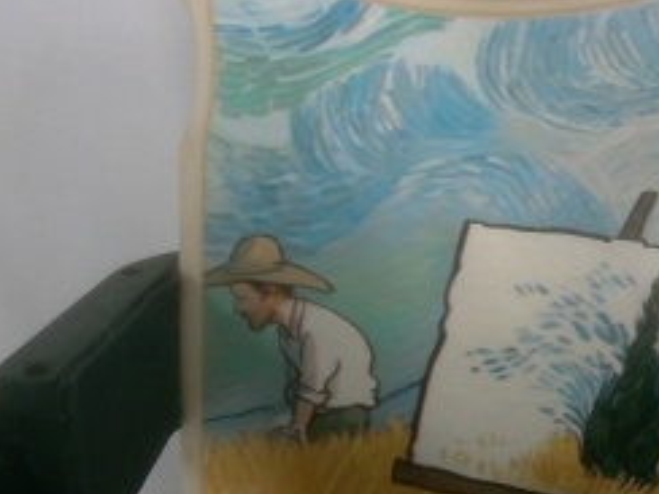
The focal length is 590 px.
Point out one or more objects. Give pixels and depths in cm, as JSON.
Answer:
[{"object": "phone case", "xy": [455, 249], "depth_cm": 7.4}]

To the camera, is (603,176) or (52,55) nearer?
(603,176)

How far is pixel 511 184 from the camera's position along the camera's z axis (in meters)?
0.073

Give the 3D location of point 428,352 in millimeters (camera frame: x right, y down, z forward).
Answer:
(13, 14, 75)

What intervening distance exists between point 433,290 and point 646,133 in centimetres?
3.4

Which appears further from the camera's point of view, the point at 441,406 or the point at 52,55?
the point at 52,55

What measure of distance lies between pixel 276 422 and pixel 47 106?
10.3 centimetres

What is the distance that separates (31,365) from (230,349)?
2.4 centimetres

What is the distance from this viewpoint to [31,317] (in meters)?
0.137

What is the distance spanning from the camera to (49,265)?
0.453ft

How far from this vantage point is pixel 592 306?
0.238 feet

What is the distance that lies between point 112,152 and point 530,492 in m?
0.113

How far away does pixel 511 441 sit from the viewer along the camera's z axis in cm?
7.4

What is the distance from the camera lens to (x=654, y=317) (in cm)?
7.2

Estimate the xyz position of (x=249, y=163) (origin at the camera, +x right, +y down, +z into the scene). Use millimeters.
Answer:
(-10, -11, 76)

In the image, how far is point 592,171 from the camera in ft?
0.237

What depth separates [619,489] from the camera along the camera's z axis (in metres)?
0.073
